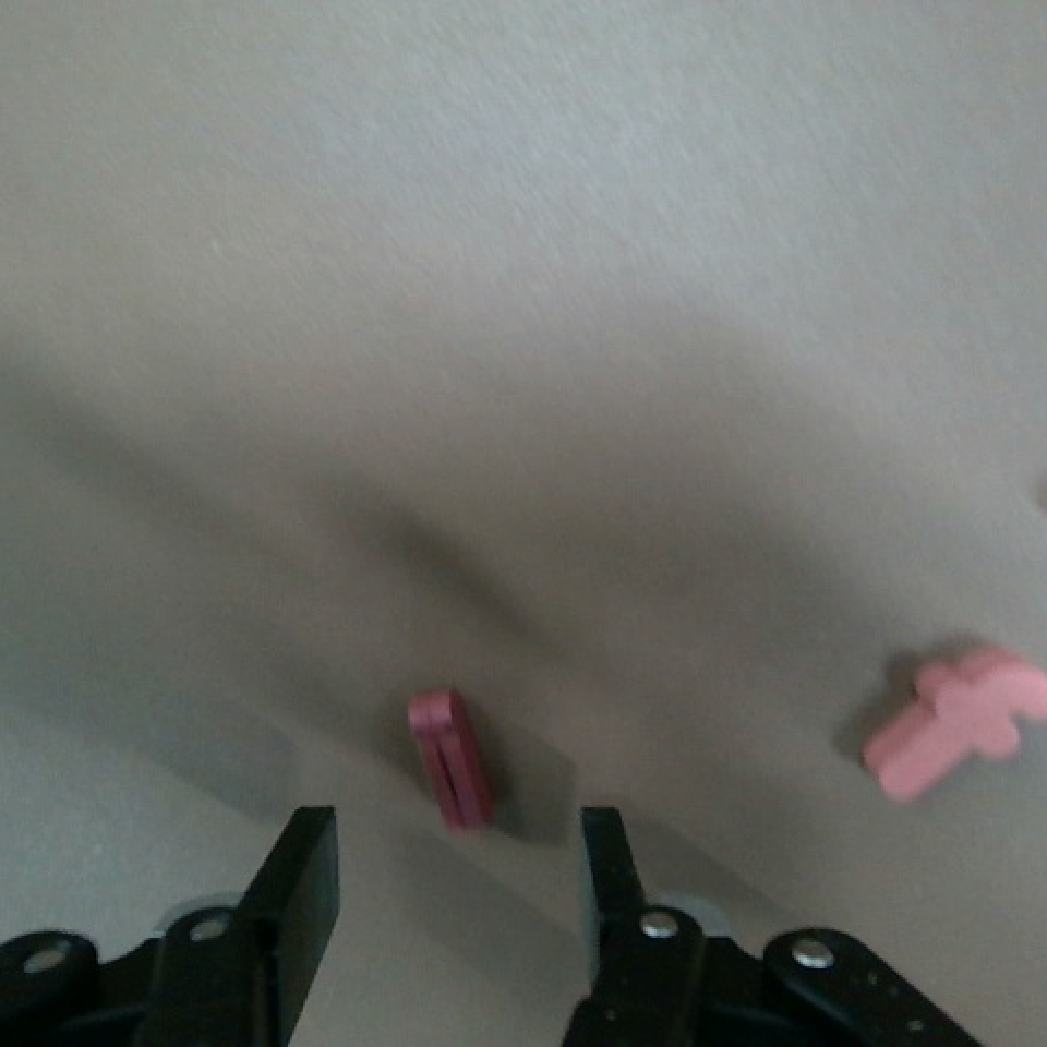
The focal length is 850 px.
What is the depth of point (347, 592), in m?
0.154
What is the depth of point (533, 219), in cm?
13.4
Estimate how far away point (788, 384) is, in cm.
13.8
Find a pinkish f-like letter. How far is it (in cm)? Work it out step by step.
Pixel: (958, 716)
Endpoints: (862, 757), (1046, 674)
Size in the image = √((1046 − 862)² + (757 − 674)²) = 202 px
Physical size ≈ 3.4 cm
Depth = focal length × physical size ÷ size in the image = 850 × 3.4 ÷ 202 = 14.3 cm
